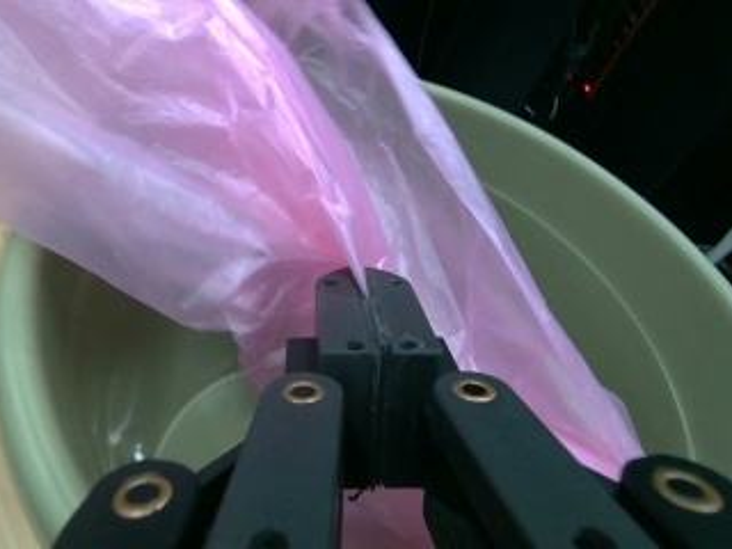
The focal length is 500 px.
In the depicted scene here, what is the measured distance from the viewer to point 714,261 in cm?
165.8

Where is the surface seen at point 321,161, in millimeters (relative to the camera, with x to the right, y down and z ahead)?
(-11, -27, 118)

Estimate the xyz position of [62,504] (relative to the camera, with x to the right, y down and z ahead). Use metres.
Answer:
(-0.045, 0.034, 0.070)

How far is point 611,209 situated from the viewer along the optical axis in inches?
8.11

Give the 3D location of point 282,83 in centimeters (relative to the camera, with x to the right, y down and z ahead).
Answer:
(-2.0, -4.6, 11.9)

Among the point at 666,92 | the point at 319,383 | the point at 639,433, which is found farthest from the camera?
the point at 666,92

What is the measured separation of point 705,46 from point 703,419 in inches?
62.91

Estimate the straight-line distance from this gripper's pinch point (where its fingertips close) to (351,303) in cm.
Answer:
1.8

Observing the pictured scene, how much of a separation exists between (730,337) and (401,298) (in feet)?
0.426

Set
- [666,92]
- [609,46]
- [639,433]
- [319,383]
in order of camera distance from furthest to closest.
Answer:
[609,46]
[666,92]
[639,433]
[319,383]

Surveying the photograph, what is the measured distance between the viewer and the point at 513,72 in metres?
1.412

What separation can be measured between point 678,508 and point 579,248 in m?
0.175

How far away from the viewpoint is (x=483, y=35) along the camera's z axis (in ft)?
4.482

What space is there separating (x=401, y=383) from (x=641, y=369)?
151mm

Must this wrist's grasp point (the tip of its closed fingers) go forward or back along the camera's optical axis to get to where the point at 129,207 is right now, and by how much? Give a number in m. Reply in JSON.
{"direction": "back", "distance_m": 0.020}

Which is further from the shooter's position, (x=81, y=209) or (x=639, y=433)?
(x=639, y=433)

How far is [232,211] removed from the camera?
0.358ft

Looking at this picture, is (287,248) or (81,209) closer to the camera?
(81,209)

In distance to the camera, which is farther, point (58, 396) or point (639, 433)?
point (639, 433)

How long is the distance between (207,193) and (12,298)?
46 mm

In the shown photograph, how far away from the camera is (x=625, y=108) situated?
1.687 metres

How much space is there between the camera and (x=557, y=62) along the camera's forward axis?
5.247 feet

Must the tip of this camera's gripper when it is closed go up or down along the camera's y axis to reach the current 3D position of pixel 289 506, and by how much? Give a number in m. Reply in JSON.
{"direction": "down", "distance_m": 0.017}

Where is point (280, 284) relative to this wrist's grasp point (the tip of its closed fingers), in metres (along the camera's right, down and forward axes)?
(-0.018, -0.004, 0.002)

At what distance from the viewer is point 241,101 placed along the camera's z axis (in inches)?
4.58

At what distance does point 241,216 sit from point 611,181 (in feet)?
0.520

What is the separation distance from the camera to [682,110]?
4.705 ft
